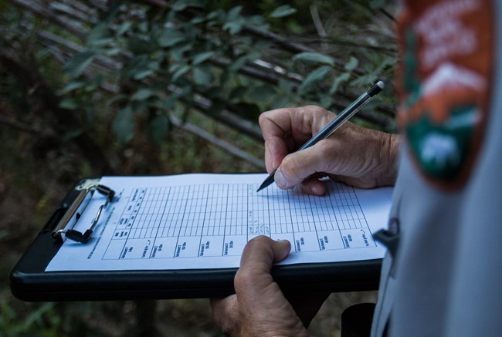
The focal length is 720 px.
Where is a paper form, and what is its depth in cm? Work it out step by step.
Position in the image: (222, 224)
Endpoints: (62, 245), (386, 215)
Size in the image = √((386 - 62)² + (245 - 215)²) = 325 px
True size ≈ 27.9 cm
Distance = focal length · true size / size in the image = 720 · 27.9 / 325 = 61.8 cm
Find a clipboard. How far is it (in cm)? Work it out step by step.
Position in the image: (161, 279)
Endpoints: (16, 264), (378, 282)
Size in the image = √((378 - 16)² + (282 - 264)²) = 362 px
True size ≈ 27.8 cm
Distance = focal length · true size / size in the image = 720 · 27.8 / 362 = 55.3 cm
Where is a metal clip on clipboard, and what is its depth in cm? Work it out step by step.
Position in the image: (78, 212)
Endpoints: (60, 239), (105, 186)
Size in the image = √((105 - 60)² + (239 - 186)²) = 70 px
True size ≈ 6.1 cm
Distance = focal length · true size / size in the image = 720 · 6.1 / 70 = 62.7 cm
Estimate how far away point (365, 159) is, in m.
0.662
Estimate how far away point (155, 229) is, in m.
0.609
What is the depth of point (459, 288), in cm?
38.4
